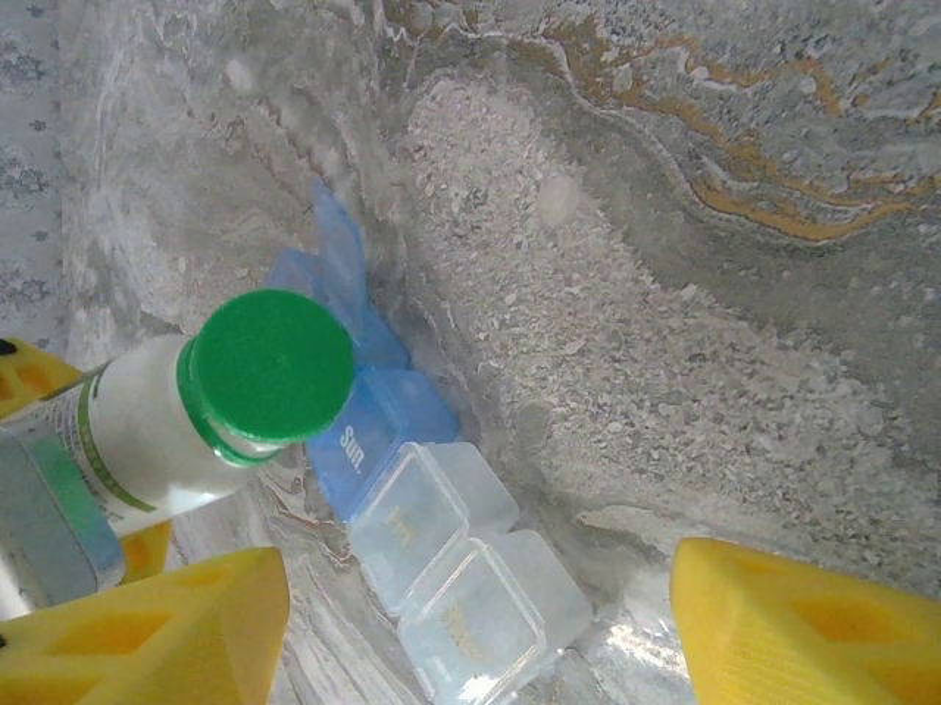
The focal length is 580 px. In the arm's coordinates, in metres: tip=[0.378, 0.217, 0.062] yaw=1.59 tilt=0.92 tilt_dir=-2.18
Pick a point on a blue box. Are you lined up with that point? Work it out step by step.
Blue box: pixel (393, 407)
Going straight down, the gripper lands at: (627, 520)
Gap right in the picture ≈ -0.053 m
Gap up in the picture ≈ 0.024 m
Picture right, in the arm's axes = (cos(yaw), sin(yaw)) = (cos(1.59), sin(1.59)) = (-0.019, 1.000)
Picture up, in the arm's axes = (-sin(yaw), cos(yaw)) = (-1.000, -0.019)
Move = gap right * picture right + gap up * picture up = -0.053 * (-0.019, 1.000) + 0.024 * (-1.000, -0.019) = (-0.023, -0.053) m
Target = tip + move = (0.378, 0.217) + (-0.023, -0.053) = (0.355, 0.164) m
Distance to move = sqrt((-0.023)^2 + (-0.053)^2) = 0.058 m
Lined up (within 0.02 m)? 0.058 >= 0.02, so no
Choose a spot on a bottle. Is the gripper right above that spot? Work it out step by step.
Bottle: pixel (174, 422)
Going straight down, the gripper lands at: (627, 520)
Gap right in the picture ≈ -0.087 m
Gap up in the picture ≈ 0.022 m
Picture right, in the arm's axes = (cos(yaw), sin(yaw)) = (cos(1.59), sin(1.59)) = (-0.019, 1.000)
Picture up, in the arm's axes = (-sin(yaw), cos(yaw)) = (-1.000, -0.019)
Move = gap right * picture right + gap up * picture up = -0.087 * (-0.019, 1.000) + 0.022 * (-1.000, -0.019) = (-0.020, -0.087) m
Target = tip + move = (0.378, 0.217) + (-0.020, -0.087) = (0.358, 0.130) m
Distance to move = sqrt((-0.020)^2 + (-0.087)^2) = 0.089 m
Lined up (within 0.02 m)? 0.089 >= 0.02, so no
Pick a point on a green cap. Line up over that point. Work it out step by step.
Green cap: pixel (266, 370)
Going straight down, the gripper lands at: (627, 520)
Gap right in the picture ≈ -0.056 m
Gap up in the picture ≈ 0.034 m
Picture right, in the arm's axes = (cos(yaw), sin(yaw)) = (cos(1.59), sin(1.59)) = (-0.019, 1.000)
Picture up, in the arm's axes = (-sin(yaw), cos(yaw)) = (-1.000, -0.019)
Move = gap right * picture right + gap up * picture up = -0.056 * (-0.019, 1.000) + 0.034 * (-1.000, -0.019) = (-0.033, -0.057) m
Target = tip + move = (0.378, 0.217) + (-0.033, -0.057) = (0.345, 0.160) m
Distance to move = sqrt((-0.033)^2 + (-0.057)^2) = 0.066 m
Lined up before the move (within 0.02 m)? 0.066 >= 0.02, so no
